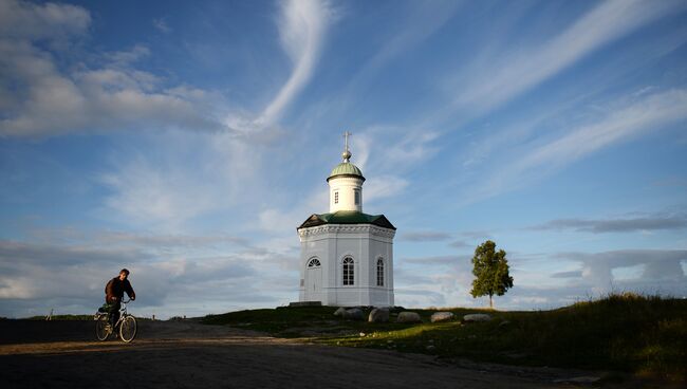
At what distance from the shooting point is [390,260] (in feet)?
140

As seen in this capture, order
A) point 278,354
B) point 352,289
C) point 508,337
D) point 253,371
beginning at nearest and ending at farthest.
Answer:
point 253,371, point 278,354, point 508,337, point 352,289

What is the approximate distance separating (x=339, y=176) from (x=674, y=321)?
107 feet

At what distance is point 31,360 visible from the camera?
9.71 metres

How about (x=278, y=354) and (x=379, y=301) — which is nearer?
(x=278, y=354)

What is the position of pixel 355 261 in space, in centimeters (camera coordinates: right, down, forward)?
(91, 504, 4056)

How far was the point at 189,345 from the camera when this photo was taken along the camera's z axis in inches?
565

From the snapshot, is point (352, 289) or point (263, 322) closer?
point (263, 322)

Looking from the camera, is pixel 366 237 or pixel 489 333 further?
pixel 366 237

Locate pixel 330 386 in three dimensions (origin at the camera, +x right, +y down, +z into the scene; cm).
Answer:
(-22, 312, 879)

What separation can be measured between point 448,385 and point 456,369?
2.92 meters

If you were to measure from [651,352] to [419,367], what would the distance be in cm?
529

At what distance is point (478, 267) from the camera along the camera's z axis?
46.1m

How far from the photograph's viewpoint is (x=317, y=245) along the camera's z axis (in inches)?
1640

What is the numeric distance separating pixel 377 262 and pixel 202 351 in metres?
30.0

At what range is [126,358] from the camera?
34.6 feet

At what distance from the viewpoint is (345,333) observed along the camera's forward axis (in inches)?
915

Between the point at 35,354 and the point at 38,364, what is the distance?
7.44ft

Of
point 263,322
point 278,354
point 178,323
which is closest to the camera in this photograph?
point 278,354

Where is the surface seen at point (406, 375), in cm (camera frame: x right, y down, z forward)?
(126, 364, 1086)

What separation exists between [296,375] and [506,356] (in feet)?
23.8

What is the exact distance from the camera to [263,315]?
109ft

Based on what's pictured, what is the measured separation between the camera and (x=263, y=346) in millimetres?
15406
